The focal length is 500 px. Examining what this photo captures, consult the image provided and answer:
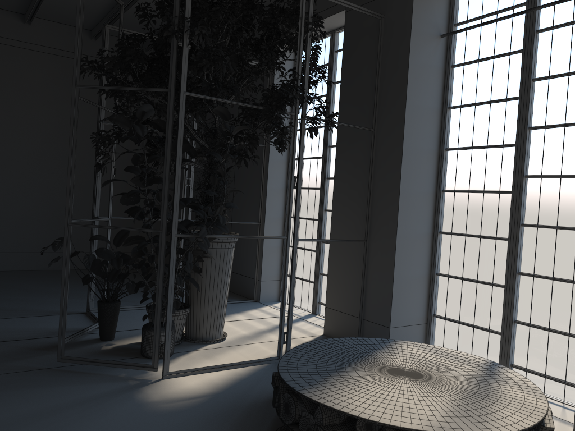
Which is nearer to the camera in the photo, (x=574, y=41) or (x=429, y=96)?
(x=574, y=41)

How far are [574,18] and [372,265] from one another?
9.04 feet

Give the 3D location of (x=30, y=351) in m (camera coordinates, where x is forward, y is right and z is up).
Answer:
(4.38, -2.26, -1.19)

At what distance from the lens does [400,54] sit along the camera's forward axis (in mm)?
4835

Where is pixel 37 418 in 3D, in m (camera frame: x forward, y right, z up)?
(3.11, -1.56, -1.27)

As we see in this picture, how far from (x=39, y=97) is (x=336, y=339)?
283 inches

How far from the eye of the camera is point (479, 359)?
3.72 meters

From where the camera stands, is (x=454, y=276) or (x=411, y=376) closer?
(x=411, y=376)

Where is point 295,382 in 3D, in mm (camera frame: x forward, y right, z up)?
(3009, 46, -1009)

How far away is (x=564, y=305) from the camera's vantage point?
4.02 metres

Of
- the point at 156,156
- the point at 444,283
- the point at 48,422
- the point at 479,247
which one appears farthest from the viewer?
the point at 444,283

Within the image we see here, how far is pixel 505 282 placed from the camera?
4.41 m

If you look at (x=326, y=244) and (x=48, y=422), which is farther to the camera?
(x=326, y=244)

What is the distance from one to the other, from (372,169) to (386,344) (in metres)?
1.85

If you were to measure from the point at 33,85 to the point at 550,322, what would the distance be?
8.43 metres

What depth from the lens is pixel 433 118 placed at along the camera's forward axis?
497 centimetres

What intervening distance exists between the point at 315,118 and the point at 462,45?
1.71 meters

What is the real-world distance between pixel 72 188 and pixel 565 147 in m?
3.99

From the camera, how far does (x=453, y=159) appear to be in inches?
195

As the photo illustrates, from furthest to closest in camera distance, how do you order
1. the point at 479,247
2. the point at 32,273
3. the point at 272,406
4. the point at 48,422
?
the point at 32,273 → the point at 479,247 → the point at 272,406 → the point at 48,422

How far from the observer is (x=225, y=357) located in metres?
4.57

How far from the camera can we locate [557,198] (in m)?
4.10

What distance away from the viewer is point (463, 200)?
4838 millimetres
